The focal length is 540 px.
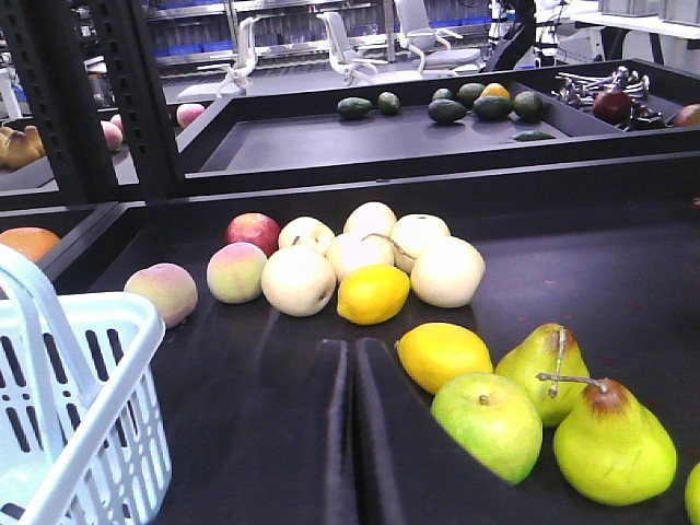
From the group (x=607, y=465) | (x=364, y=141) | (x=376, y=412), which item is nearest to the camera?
(x=376, y=412)

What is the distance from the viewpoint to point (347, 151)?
4.058 ft

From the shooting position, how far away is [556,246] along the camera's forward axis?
0.742 metres

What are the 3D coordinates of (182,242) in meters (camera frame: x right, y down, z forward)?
(-0.265, -0.006, 0.869)

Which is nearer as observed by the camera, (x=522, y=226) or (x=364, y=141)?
(x=522, y=226)

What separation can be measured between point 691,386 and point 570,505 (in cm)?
18.3

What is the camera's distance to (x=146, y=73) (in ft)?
2.702

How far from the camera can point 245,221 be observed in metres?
0.748

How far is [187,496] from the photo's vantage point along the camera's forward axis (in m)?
0.428

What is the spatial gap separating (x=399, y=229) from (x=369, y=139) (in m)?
0.671

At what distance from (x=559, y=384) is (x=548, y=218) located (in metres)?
0.456

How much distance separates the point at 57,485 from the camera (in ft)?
0.830

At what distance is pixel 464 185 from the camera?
0.829m

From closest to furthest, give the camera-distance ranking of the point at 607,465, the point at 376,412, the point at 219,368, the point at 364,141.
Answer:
the point at 376,412 → the point at 607,465 → the point at 219,368 → the point at 364,141

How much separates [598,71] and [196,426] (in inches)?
59.35

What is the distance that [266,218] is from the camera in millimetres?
765

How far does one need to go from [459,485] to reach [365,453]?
27mm

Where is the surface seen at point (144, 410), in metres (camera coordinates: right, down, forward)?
(-0.138, 0.113, 0.373)

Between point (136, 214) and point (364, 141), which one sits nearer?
point (136, 214)

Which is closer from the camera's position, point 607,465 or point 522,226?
point 607,465

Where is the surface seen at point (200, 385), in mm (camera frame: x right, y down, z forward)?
(-148, 141, 549)

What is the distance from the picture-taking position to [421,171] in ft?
3.038

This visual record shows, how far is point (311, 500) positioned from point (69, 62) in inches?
36.65
